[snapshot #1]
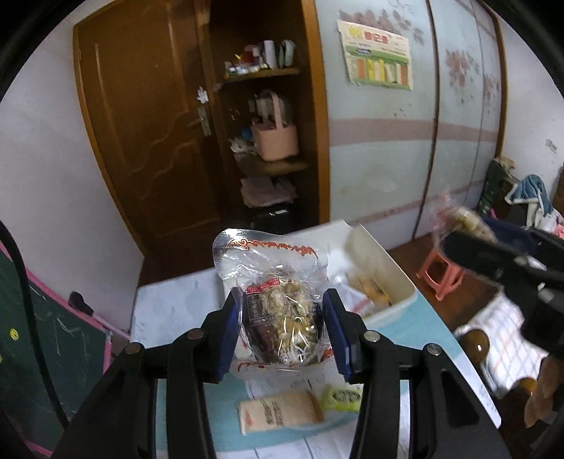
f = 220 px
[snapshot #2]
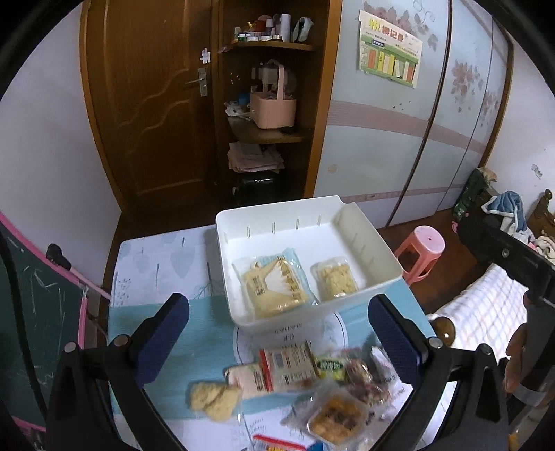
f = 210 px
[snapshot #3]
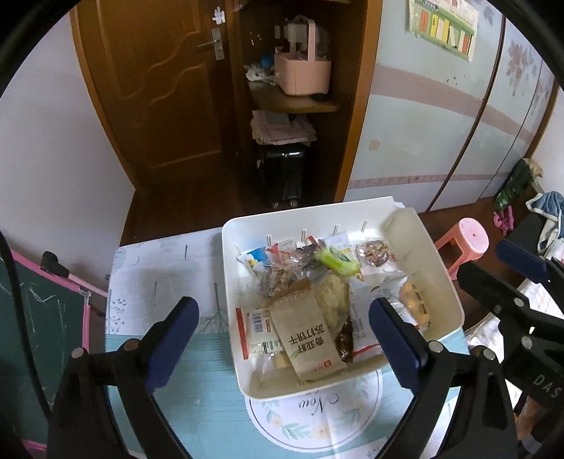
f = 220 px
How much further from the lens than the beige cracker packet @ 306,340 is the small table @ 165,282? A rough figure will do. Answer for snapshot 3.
11 centimetres.
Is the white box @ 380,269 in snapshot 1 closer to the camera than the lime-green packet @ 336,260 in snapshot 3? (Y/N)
N.
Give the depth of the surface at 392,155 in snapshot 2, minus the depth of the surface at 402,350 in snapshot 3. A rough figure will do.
96 centimetres.
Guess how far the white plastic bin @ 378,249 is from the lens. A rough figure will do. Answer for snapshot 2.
41 centimetres.
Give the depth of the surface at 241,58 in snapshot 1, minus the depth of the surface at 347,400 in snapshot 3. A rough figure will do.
60 centimetres.
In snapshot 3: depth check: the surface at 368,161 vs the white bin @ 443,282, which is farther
The surface at 368,161.
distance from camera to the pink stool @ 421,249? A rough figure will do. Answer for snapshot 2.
104 centimetres.
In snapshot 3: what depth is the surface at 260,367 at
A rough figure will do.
26 centimetres.
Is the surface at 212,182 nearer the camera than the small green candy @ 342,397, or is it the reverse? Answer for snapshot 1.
The small green candy @ 342,397.
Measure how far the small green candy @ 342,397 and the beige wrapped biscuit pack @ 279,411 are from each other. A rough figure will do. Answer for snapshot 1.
10 centimetres.
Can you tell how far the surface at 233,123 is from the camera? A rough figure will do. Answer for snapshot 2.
98 centimetres.
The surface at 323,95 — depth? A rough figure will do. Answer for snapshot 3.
70 centimetres.
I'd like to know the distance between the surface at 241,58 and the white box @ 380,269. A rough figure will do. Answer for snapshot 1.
117 centimetres.
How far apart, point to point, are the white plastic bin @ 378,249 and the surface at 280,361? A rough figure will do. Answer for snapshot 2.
29 centimetres.
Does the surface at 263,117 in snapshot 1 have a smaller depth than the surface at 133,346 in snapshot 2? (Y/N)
N.
